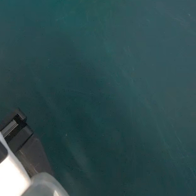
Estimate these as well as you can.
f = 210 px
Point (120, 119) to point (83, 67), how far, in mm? 90
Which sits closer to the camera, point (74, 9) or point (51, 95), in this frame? point (51, 95)
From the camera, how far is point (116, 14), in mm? 368
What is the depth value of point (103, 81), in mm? 323
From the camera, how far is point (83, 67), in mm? 329
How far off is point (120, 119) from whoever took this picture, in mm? 304
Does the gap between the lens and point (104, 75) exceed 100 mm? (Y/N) Y
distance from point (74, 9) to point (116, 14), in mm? 69
